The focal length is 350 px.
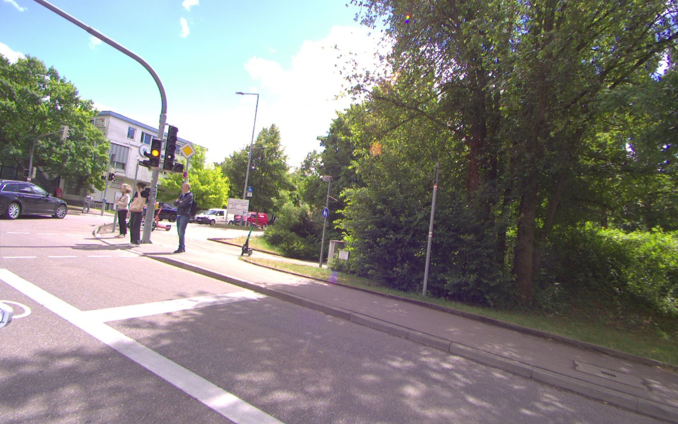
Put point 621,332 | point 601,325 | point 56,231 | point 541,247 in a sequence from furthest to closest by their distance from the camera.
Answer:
point 56,231 → point 541,247 → point 601,325 → point 621,332

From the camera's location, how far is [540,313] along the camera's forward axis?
8.65 metres

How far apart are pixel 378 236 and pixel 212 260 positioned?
4.55 metres

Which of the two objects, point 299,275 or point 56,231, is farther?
point 56,231

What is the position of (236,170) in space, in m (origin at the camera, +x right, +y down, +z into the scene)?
(-8.13, -3.88, 27.31)

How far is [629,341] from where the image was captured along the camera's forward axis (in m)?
6.50

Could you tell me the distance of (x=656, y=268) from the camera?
29.9ft

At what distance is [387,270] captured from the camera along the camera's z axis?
9617mm

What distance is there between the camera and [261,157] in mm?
27647

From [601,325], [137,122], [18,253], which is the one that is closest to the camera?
[18,253]

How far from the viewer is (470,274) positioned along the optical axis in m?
8.41

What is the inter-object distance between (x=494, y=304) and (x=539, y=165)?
3211 millimetres

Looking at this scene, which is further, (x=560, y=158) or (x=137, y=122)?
(x=137, y=122)

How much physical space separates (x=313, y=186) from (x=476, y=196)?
19597 mm

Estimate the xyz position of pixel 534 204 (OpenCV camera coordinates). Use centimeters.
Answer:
(502, -44, 901)

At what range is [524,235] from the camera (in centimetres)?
912

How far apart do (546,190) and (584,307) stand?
3.23 meters

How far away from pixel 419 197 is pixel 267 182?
759 inches

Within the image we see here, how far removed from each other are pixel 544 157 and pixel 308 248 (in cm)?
1472

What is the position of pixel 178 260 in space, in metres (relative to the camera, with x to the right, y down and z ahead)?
(-3.82, 0.90, 8.23)

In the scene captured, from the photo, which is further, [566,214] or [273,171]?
[273,171]

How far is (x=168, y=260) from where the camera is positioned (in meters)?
8.28

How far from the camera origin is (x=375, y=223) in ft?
30.6
